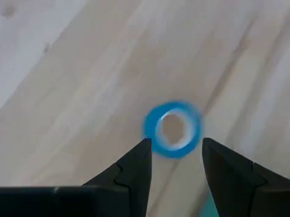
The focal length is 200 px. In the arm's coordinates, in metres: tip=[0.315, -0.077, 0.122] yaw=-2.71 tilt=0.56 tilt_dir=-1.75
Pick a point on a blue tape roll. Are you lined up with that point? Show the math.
Blue tape roll: at (172, 129)
Where the gripper would land: (130, 137)
Offset right in the image: about 0.046 m
Offset up in the image: about 0.009 m
Image right, in the arm's axes = (cos(yaw), sin(yaw)) = (cos(-2.71), sin(-2.71)) = (-0.908, -0.418)
Image up, in the arm's axes = (-sin(yaw), cos(yaw)) = (0.418, -0.908)
Move = offset right * image right + offset up * image up = 0.046 * (-0.908, -0.418) + 0.009 * (0.418, -0.908) = (-0.038, -0.027) m
New position = tip + move = (0.315, -0.077) + (-0.038, -0.027) = (0.277, -0.104) m
Length of the move = sqrt((-0.038)^2 + (-0.027)^2) = 0.047 m
Lined up (within 0.02 m)? 0.047 >= 0.02, so no
